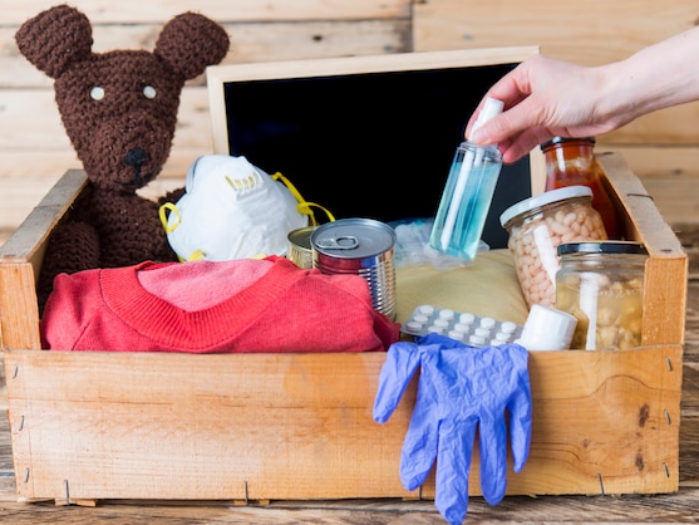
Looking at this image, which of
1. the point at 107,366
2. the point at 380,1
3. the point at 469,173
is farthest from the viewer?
the point at 380,1

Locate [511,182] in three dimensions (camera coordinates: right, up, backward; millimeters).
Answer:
(203, 100, -1216)

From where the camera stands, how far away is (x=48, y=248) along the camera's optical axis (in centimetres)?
97

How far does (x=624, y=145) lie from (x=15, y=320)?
1.07m

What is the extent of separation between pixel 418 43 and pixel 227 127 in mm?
435

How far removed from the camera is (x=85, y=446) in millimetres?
877

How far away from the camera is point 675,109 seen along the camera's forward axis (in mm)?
1566

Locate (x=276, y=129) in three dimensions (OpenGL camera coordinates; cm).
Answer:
(-9, 16, -121)

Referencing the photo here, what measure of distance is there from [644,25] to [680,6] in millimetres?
61

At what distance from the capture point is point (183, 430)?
0.86 metres

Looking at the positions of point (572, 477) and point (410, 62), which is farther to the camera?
point (410, 62)

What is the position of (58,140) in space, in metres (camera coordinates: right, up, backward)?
(-0.48, 0.20, -1.60)

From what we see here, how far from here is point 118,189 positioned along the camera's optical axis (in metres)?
1.10

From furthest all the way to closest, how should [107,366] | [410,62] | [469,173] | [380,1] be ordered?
[380,1] > [410,62] > [469,173] > [107,366]

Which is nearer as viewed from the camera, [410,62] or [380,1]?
[410,62]

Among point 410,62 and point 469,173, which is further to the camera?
point 410,62

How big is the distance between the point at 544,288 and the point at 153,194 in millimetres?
827

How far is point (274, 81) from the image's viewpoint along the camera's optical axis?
3.92ft

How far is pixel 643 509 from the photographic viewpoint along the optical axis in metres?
0.87

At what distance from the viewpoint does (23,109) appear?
1.58 m

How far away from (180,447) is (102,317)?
0.14 meters

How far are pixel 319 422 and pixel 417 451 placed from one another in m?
0.09

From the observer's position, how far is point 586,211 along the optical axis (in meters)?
1.00
